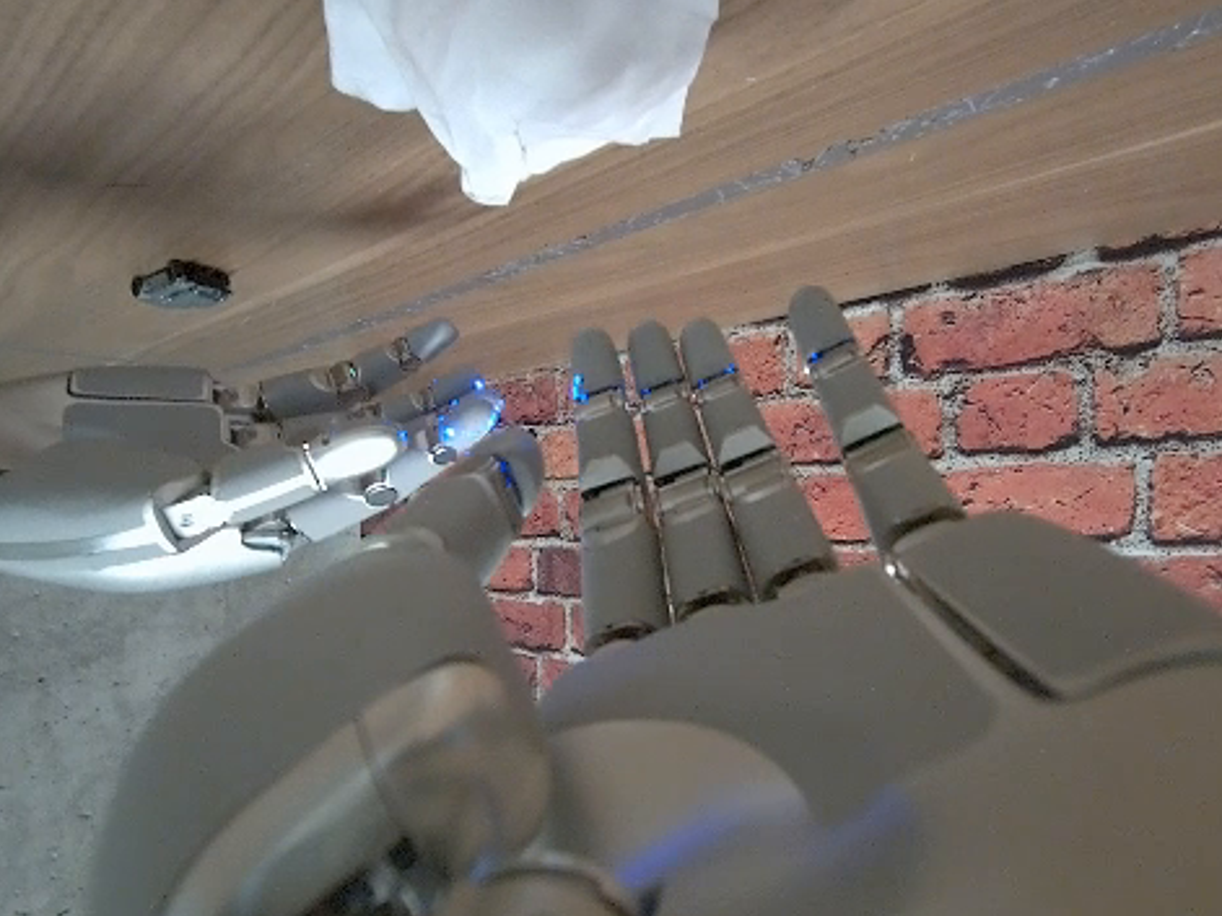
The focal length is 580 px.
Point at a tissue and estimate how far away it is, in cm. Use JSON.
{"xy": [520, 79], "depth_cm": 20.8}
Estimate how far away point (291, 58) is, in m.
0.196
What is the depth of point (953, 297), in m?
0.496
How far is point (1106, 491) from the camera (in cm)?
44.9
